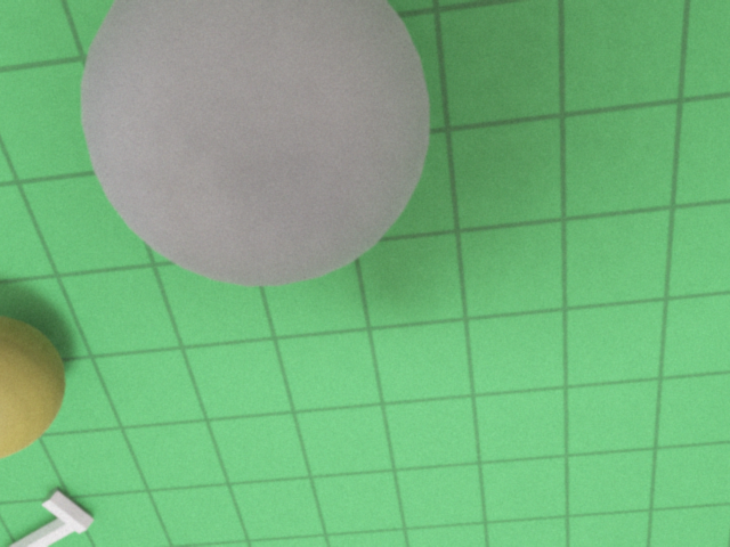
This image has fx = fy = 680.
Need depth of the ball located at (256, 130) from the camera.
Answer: about 4.1 inches
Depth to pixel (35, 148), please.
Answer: about 7.0 inches
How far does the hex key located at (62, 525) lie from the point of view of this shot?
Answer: about 9.4 inches
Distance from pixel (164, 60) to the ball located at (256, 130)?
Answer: about 0.7 inches
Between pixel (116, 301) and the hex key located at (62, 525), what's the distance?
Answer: about 3.7 inches
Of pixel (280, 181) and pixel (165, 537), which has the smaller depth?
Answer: pixel (280, 181)
